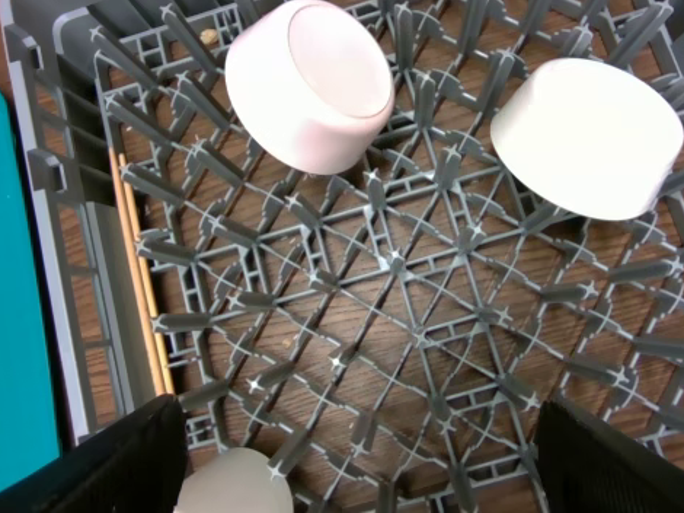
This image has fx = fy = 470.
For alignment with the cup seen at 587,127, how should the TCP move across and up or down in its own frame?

I'd say 5.1 inches right and 0.9 inches up.

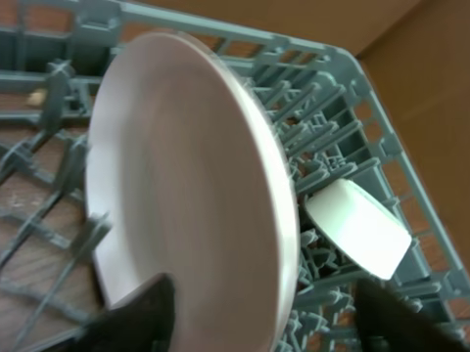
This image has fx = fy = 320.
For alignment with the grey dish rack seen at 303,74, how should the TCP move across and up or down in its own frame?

I'd say 2.0 inches right and 0.6 inches up.

